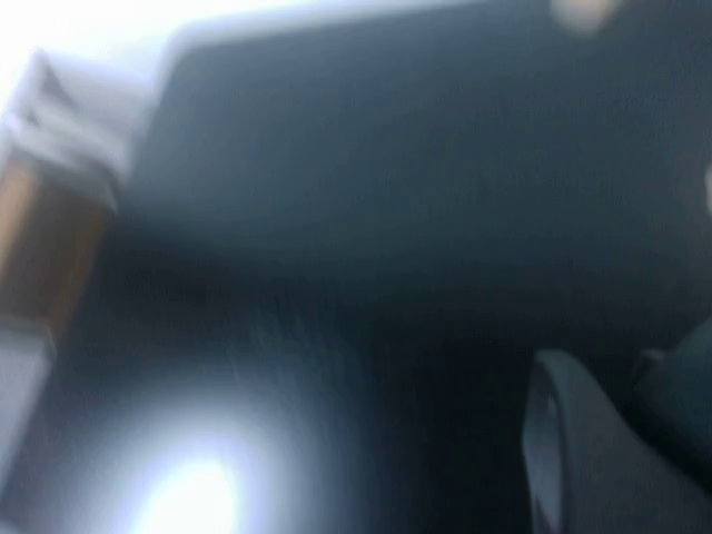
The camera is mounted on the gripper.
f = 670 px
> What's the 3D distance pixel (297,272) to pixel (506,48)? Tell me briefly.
Roughly 24.6 cm in a straight line.
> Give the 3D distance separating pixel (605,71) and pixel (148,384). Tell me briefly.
Just about 47.0 cm.
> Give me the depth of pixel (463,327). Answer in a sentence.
Pixel (463,327) sits about 46.0 cm away.
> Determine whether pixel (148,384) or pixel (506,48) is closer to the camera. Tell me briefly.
Pixel (506,48), I think.
